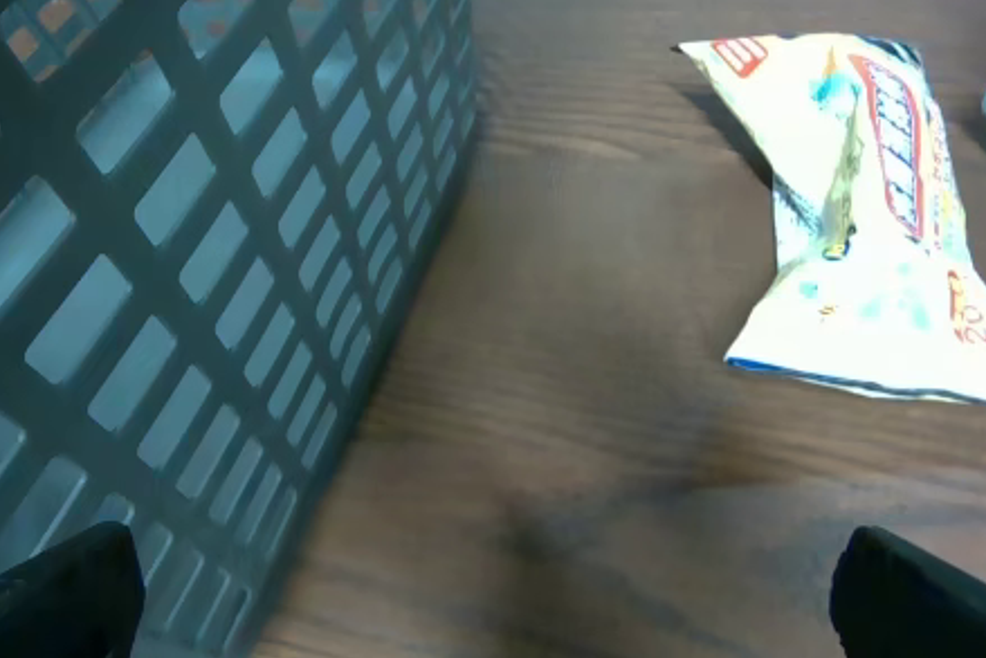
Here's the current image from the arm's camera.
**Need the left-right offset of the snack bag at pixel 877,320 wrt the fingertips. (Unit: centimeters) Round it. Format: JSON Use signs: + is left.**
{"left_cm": -16}

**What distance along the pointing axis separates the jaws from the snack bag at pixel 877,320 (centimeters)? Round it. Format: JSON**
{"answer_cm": 19}

